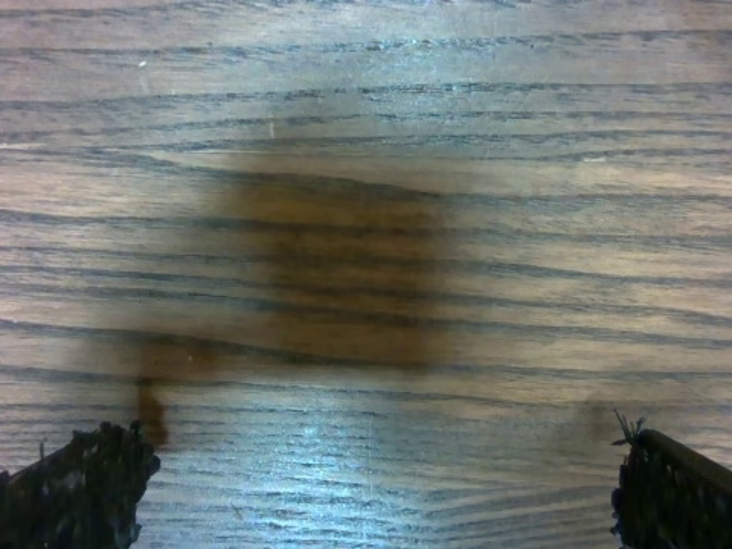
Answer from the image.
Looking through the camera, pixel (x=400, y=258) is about 10.1 cm away.
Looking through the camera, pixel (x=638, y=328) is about 10.5 cm away.
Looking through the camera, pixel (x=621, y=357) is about 10.6 cm away.
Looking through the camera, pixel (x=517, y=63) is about 9.6 cm away.
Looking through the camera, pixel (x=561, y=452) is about 10.9 cm away.
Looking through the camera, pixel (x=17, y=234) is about 10.0 cm away.
